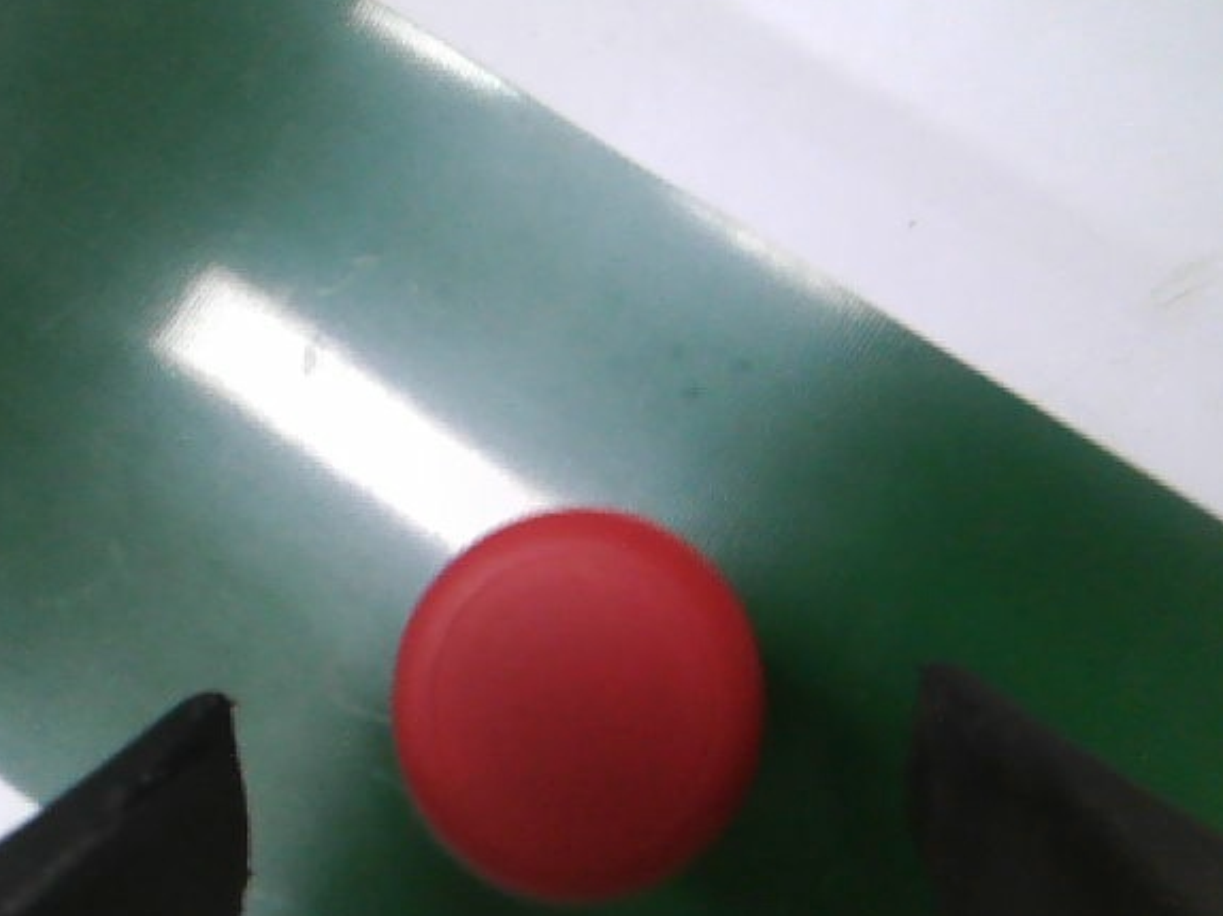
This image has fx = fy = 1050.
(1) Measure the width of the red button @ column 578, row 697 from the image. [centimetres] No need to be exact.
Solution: about 4 centimetres
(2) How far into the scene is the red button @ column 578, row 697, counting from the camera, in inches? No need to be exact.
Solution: about 5 inches
